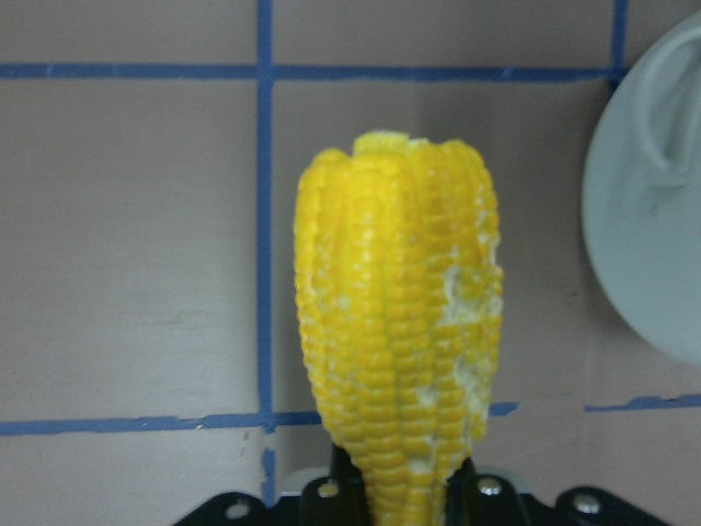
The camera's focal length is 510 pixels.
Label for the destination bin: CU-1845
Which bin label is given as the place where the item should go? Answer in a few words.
Bin CU-1845
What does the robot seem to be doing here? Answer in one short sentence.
It seems to be picking up or moving a toy ear of corn.
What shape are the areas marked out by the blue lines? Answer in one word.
Rectangular
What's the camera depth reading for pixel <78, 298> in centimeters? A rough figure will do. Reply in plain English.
Relative to the camera, pixel <78, 298> sits at a depth of 35 cm.
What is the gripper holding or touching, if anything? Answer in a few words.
A yellow ear of corn
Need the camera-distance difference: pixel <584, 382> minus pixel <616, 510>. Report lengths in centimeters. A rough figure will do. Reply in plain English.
Behind pixel <616, 510>, at a greater camera distance, sits pixel <584, 382>, by 28 cm.
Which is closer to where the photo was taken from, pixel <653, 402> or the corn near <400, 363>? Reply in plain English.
Between pixel <653, 402> and the corn near <400, 363>, the one closer to the camera is the corn near <400, 363>.
